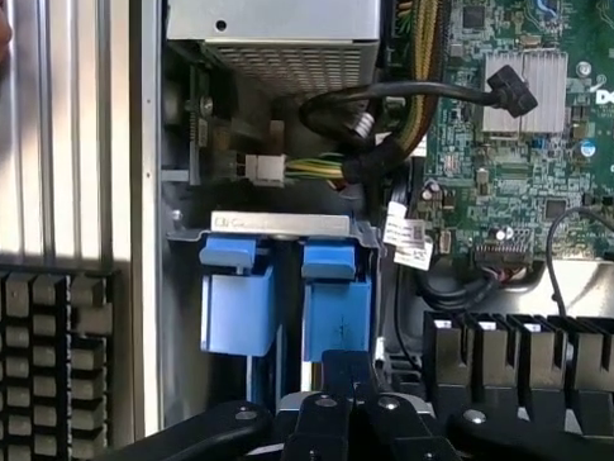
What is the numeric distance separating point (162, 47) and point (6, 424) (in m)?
0.29

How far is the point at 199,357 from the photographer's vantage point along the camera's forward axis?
0.659 feet

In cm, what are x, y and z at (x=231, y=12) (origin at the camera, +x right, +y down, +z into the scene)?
(-2.2, -6.3, 14.4)

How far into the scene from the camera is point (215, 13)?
0.14m

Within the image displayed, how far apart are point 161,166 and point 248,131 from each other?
0.241 feet

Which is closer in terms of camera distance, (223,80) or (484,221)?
(223,80)

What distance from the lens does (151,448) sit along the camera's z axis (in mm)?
91

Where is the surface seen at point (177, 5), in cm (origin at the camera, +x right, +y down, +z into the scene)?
(-3.8, -6.6, 14.4)

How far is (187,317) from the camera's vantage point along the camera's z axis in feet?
0.58

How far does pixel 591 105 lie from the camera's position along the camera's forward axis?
278 mm

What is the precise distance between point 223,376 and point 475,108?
19.9cm

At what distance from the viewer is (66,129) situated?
328 millimetres

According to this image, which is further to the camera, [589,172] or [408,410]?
[589,172]

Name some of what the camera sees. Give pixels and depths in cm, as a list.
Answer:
- disk [334, 310]: 16.0 cm

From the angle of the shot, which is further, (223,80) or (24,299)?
(24,299)

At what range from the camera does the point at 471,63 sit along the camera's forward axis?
281 millimetres

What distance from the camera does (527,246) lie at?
289 mm

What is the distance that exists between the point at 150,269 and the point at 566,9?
26.4cm
